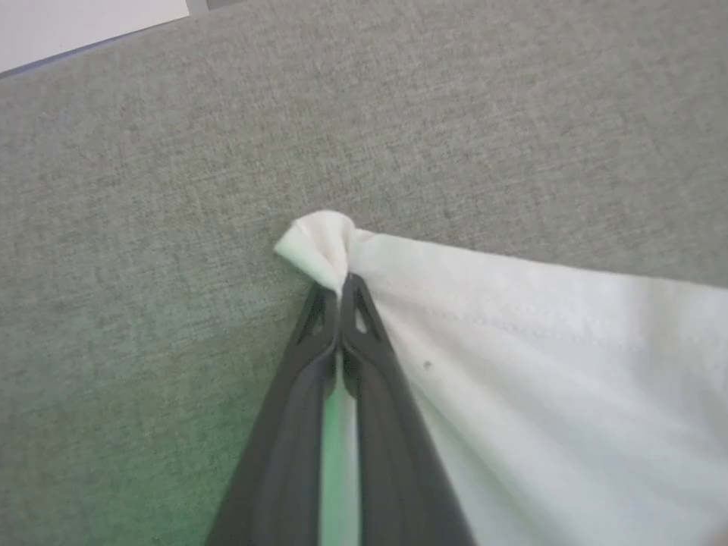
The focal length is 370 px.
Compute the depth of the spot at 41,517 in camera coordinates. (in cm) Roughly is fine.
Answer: roughly 8 cm
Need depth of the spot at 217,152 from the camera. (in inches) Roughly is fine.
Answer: roughly 4 in
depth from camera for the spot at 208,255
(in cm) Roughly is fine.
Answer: roughly 9 cm
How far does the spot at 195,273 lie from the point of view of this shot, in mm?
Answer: roughly 94 mm
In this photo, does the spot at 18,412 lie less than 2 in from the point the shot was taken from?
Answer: no
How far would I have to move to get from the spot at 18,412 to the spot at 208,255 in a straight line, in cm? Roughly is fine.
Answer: roughly 6 cm
